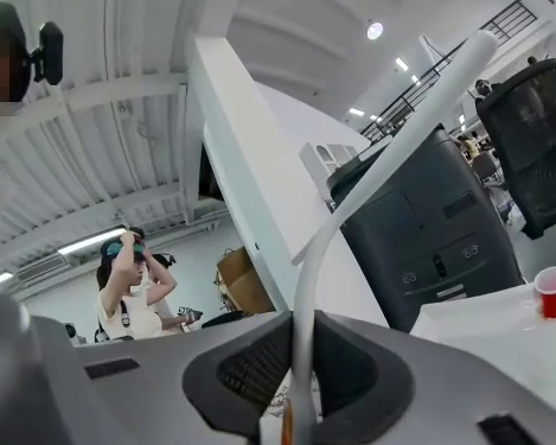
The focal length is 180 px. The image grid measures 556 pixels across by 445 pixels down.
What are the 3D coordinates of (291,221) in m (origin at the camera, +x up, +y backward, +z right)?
(0.004, -0.566, 0.041)

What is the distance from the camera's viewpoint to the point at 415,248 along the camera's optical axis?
0.50m

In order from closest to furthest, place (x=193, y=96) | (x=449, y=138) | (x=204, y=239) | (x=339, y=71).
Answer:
1. (x=449, y=138)
2. (x=193, y=96)
3. (x=204, y=239)
4. (x=339, y=71)

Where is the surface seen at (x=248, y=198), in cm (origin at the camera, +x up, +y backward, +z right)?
(8.5, -65.0, -10.8)

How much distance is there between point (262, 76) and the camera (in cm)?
393.3

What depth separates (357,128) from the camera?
563.1 centimetres

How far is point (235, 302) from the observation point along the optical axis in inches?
63.81

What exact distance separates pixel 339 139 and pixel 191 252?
144.15 inches

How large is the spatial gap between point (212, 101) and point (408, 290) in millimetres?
1122

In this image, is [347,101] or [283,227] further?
[347,101]

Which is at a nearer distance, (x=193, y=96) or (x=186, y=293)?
(x=193, y=96)

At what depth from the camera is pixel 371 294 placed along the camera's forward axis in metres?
0.58

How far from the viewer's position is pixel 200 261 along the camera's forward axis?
378.6cm

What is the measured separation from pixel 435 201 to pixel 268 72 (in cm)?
518.8

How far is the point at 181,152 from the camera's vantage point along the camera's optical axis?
6.314ft

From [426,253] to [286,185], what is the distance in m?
0.54

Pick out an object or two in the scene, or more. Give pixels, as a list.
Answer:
- red cup (550, 290)
- squeegee (336, 221)

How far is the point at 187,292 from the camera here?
11.248 ft
